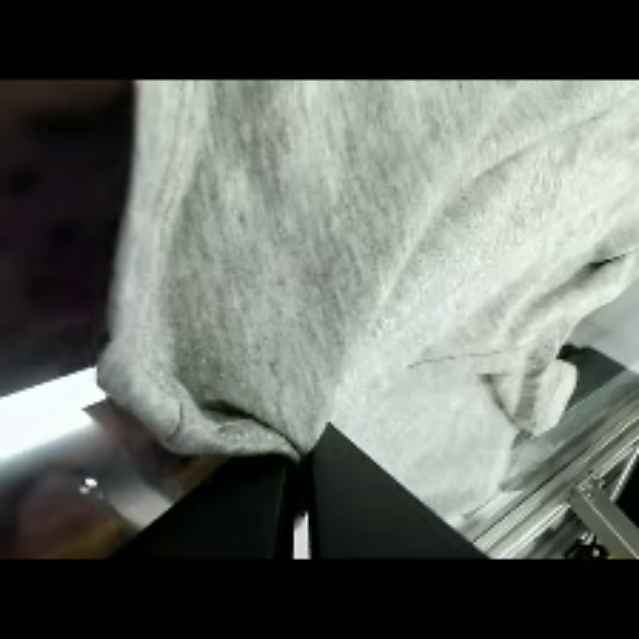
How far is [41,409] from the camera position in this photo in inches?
6.37

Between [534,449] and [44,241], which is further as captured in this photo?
[534,449]

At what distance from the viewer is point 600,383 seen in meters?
0.484

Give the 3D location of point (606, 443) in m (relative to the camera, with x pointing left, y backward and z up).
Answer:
(-0.262, -0.581, -0.096)

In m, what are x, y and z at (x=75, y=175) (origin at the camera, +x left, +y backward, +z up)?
(0.044, -0.137, 0.031)

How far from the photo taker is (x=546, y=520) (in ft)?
1.684

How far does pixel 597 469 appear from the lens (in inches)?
21.91

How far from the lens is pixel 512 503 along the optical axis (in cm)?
51.2

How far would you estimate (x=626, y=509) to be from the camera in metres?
0.665

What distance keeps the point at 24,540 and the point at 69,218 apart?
9.2 centimetres

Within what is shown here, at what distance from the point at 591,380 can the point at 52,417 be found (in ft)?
1.322

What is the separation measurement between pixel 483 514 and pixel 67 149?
41.3 cm

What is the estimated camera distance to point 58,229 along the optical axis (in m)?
0.140

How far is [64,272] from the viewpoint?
146mm

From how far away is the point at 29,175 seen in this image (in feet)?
0.430

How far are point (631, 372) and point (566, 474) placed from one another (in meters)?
0.095

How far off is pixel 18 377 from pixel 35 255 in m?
0.031

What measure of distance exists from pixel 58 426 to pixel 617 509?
487 mm

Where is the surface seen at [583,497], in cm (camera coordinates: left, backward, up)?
(-21.7, -52.1, -12.8)

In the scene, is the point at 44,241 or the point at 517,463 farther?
the point at 517,463
